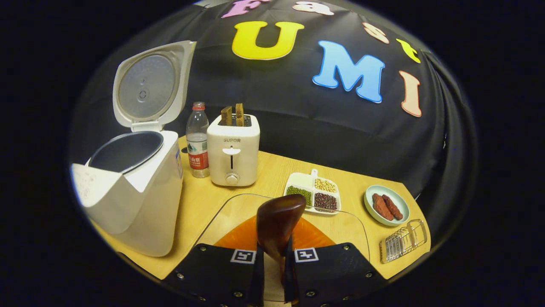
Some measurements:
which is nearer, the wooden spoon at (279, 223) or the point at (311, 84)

wooden spoon at (279, 223)

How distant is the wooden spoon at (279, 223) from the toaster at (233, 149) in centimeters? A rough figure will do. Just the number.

22

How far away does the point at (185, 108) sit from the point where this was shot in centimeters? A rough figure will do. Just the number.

57

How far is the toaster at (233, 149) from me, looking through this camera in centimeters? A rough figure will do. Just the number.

27

